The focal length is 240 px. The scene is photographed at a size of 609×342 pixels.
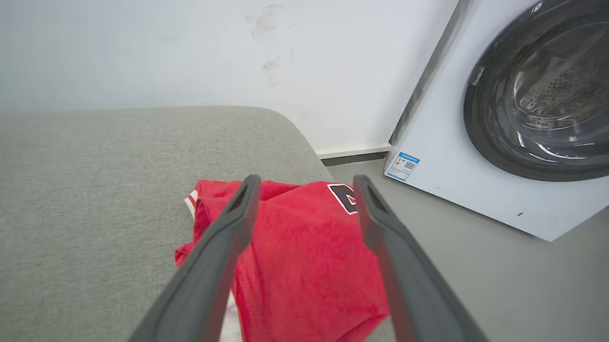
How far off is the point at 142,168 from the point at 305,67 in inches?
18.29

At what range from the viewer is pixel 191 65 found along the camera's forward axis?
1.629ft

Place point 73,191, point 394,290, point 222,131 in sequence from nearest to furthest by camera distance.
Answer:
point 394,290 < point 73,191 < point 222,131

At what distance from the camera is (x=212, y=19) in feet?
1.505

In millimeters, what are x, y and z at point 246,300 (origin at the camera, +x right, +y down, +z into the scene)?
(-36, 85, 146)

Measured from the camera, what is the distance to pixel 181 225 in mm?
210

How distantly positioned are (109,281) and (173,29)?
0.466 meters

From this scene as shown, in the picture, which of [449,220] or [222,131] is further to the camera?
[449,220]

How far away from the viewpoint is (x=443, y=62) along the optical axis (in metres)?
0.605

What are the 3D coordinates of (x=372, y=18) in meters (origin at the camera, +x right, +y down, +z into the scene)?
(0.171, -0.372, 0.568)

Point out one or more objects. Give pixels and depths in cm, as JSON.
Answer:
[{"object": "washing machine", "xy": [514, 118], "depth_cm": 60.1}]

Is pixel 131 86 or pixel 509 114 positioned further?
pixel 509 114

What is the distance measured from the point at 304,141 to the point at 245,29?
291 mm

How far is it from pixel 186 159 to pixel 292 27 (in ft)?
1.347

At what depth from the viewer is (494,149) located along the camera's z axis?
25.72 inches

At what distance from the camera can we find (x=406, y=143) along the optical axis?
0.759 metres

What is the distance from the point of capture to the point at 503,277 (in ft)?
2.165

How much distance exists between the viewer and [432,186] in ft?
2.692
